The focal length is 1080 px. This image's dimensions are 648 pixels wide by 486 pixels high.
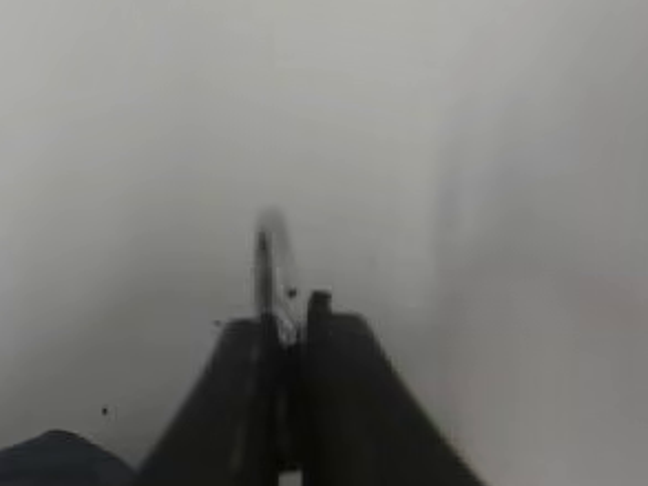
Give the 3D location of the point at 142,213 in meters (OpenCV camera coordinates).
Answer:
(-0.040, -0.007, 0.239)

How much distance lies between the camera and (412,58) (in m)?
0.22

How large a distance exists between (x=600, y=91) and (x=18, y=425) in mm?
141

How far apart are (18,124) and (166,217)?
51 millimetres

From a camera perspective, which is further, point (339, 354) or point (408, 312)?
point (408, 312)

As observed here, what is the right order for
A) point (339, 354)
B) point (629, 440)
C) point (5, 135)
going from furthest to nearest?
1. point (5, 135)
2. point (629, 440)
3. point (339, 354)

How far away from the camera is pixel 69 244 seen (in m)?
0.24

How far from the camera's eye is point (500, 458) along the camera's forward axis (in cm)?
19.7

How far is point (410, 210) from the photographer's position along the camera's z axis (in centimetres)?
21.3

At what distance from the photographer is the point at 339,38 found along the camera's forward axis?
227mm

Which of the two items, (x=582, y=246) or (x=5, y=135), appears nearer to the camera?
(x=582, y=246)

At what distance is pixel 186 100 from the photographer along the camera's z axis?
240 millimetres

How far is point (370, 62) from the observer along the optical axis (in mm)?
223

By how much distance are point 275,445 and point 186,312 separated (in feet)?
0.43

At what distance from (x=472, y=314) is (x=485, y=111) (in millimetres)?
40

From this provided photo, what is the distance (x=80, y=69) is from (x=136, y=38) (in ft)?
0.05

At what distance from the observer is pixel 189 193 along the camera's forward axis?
235 mm

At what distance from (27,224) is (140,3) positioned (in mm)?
58

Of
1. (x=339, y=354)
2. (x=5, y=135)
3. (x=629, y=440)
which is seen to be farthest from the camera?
(x=5, y=135)

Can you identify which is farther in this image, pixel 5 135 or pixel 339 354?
pixel 5 135

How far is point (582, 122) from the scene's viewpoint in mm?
202

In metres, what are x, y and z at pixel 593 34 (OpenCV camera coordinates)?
(0.051, -0.040, 0.205)

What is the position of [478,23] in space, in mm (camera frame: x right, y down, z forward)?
(31, -44, 215)
